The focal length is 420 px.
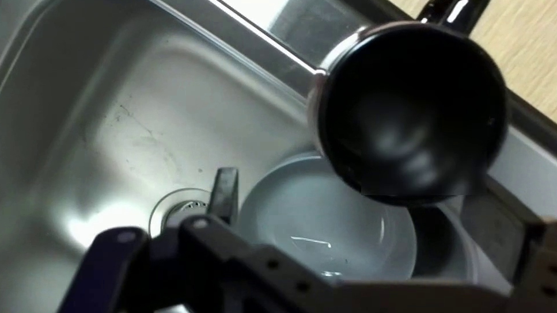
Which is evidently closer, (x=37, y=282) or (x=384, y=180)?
(x=384, y=180)

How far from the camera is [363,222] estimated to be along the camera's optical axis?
1.513ft

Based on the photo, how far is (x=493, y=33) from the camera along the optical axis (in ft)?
0.902

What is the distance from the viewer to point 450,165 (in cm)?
21.3

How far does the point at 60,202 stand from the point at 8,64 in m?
0.226

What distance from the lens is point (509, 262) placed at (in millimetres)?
134

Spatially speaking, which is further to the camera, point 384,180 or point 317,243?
point 317,243

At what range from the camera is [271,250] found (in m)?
0.097

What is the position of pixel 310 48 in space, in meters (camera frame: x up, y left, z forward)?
(0.077, -0.022, 0.300)

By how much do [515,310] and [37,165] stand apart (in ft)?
1.639

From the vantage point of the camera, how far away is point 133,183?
1.665 feet

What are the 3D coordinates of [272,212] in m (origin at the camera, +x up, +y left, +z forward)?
(-0.062, 0.007, 0.470)

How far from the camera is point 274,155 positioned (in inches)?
18.94

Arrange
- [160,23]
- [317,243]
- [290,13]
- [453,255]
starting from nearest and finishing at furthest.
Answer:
[290,13]
[453,255]
[160,23]
[317,243]

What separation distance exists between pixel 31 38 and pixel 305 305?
345 millimetres

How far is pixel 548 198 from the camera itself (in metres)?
0.305

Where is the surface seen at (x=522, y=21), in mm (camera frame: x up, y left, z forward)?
(86, -154, 272)

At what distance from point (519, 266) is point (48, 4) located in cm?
34.3

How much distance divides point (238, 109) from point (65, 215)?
0.258 m

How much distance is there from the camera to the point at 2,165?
0.409 m

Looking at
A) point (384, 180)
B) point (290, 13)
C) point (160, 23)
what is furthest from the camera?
point (160, 23)

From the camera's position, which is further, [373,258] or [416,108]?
[373,258]

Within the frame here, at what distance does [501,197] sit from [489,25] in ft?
0.580
